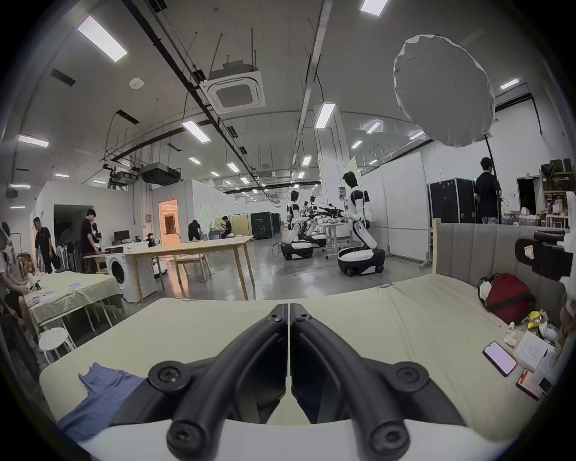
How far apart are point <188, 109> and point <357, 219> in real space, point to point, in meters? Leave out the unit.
5.828
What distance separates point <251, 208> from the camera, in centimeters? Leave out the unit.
840.8
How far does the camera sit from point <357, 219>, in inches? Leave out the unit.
87.3
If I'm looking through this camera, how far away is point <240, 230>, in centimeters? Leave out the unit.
779.6
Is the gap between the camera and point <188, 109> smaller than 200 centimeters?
no
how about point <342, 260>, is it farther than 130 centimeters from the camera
yes
